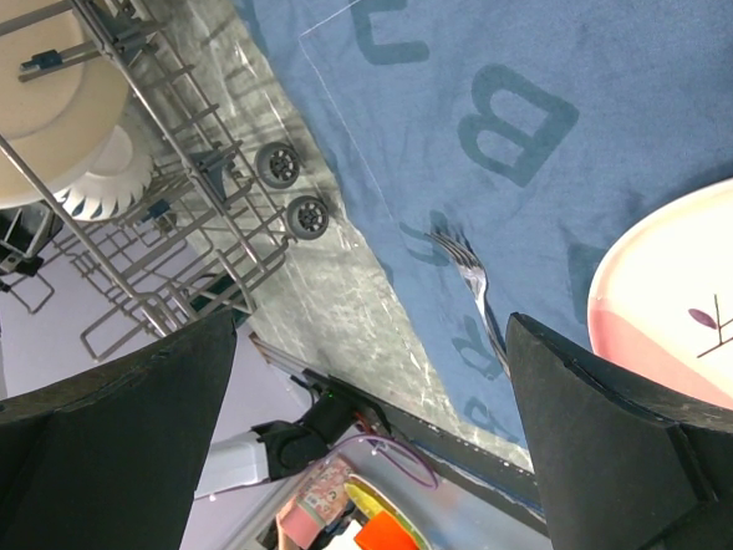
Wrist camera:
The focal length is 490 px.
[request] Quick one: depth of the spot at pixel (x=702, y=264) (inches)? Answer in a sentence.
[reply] In camera coordinates, the spot at pixel (x=702, y=264) has a depth of 7.4 in.
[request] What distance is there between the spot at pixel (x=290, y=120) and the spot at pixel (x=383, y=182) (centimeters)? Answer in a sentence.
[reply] The straight-line distance between the spot at pixel (x=290, y=120) and the spot at pixel (x=383, y=182) is 9.7 cm.
